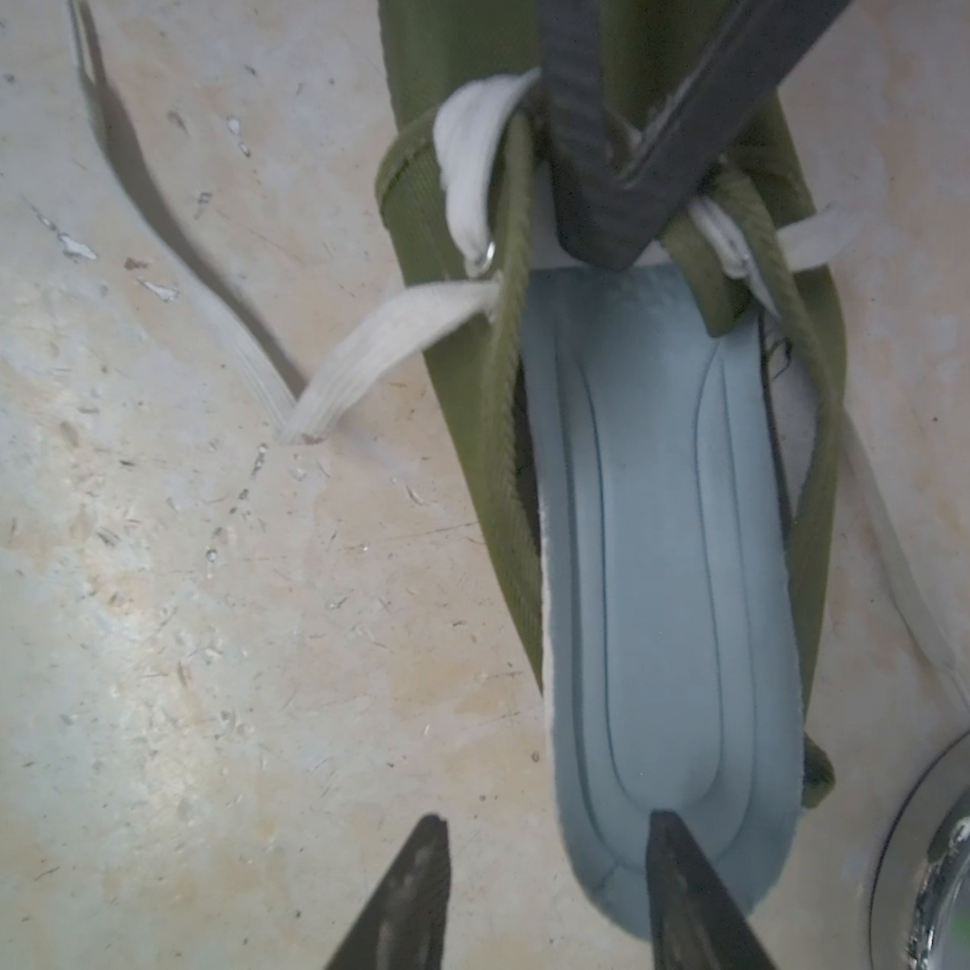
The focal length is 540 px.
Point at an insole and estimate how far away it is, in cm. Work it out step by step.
Pixel: (671, 648)
Edge pixels: (545, 607), (787, 586)
Size in the image = √((787 - 545)² + (607 - 586)²) = 243 px
Real size ≈ 5.8 cm
Depth = focal length · real size / size in the image = 540 · 5.8 / 243 = 12.9 cm
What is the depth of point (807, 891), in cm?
20.1
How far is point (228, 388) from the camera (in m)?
0.16
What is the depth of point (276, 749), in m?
0.17
